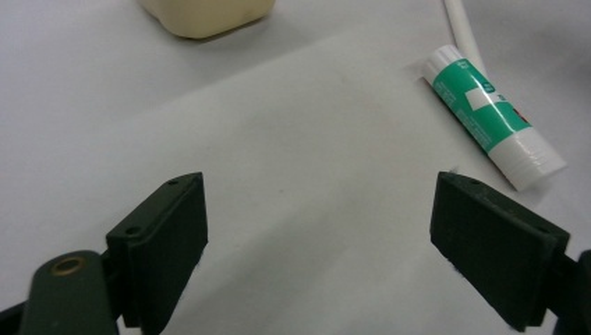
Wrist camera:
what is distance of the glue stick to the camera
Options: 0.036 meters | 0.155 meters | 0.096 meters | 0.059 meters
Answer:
0.155 meters
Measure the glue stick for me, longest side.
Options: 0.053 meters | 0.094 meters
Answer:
0.094 meters
